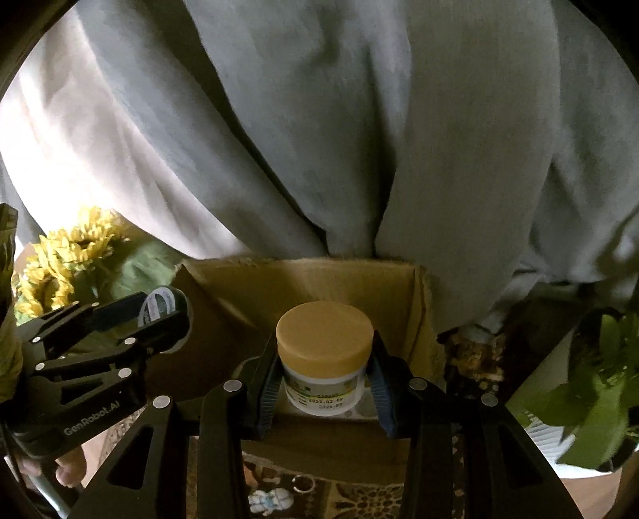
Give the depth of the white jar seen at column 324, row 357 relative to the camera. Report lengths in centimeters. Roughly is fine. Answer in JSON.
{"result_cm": 8}
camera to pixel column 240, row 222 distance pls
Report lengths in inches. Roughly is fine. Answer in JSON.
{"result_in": 7}
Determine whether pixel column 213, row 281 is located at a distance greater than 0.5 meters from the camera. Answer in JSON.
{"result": false}
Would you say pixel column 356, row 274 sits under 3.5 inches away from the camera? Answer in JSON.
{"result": false}
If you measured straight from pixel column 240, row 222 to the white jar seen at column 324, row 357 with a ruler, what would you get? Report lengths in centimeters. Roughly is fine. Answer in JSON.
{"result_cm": 13}
